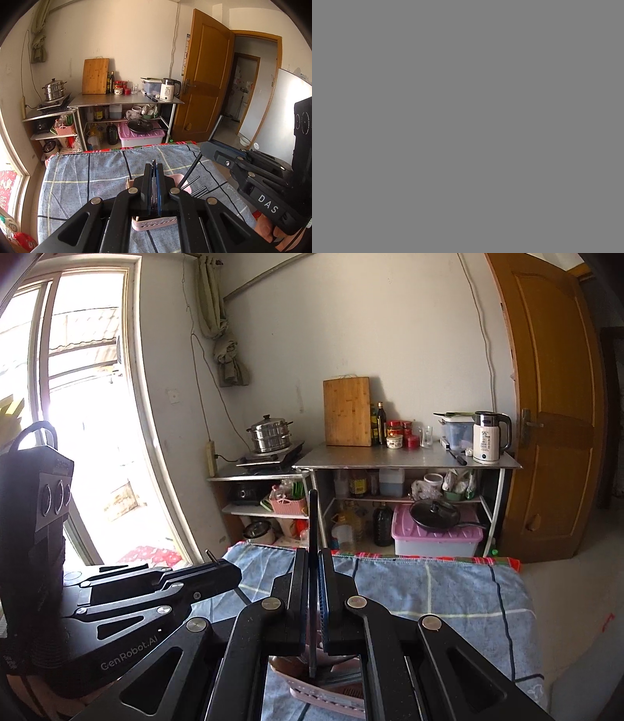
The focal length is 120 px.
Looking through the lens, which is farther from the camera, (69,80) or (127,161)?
(69,80)

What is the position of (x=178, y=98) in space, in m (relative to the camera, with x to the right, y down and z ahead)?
(0.289, -0.455, 1.377)

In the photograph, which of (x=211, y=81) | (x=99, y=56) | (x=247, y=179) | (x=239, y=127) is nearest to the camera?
(x=247, y=179)

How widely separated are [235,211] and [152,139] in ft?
3.785

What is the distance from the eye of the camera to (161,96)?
1.218m

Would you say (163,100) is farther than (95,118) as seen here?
No

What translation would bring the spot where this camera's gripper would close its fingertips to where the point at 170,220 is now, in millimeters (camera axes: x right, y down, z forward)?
(43, 192, 134)

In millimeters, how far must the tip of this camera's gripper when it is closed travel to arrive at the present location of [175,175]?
184

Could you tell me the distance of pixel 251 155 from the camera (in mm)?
111

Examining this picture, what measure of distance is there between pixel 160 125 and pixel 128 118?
418 mm

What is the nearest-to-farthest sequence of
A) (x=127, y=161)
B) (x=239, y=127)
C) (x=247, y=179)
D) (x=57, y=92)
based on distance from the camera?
1. (x=247, y=179)
2. (x=127, y=161)
3. (x=57, y=92)
4. (x=239, y=127)

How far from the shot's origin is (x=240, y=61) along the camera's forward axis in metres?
2.142

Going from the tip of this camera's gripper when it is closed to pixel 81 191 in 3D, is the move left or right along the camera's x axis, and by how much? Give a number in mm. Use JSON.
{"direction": "left", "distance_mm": 256}

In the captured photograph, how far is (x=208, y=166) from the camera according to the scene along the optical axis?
519 millimetres

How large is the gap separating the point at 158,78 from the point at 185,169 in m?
1.213

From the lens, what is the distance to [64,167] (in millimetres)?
388

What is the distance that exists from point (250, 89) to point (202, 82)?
2.834m

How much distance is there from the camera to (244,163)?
0.290 feet

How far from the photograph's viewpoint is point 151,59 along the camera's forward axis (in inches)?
51.17

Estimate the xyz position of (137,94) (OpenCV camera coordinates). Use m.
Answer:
(-0.203, -0.496, 1.353)

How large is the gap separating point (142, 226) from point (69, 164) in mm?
385

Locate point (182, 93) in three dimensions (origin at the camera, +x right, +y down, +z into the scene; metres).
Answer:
(0.321, -0.499, 1.323)

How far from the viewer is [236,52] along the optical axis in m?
1.885

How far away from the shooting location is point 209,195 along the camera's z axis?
38.5cm

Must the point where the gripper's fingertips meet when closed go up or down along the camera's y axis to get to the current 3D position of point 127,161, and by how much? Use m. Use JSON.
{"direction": "down", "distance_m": 0.071}

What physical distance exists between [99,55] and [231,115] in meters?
3.702

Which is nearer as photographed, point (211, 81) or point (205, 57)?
point (205, 57)
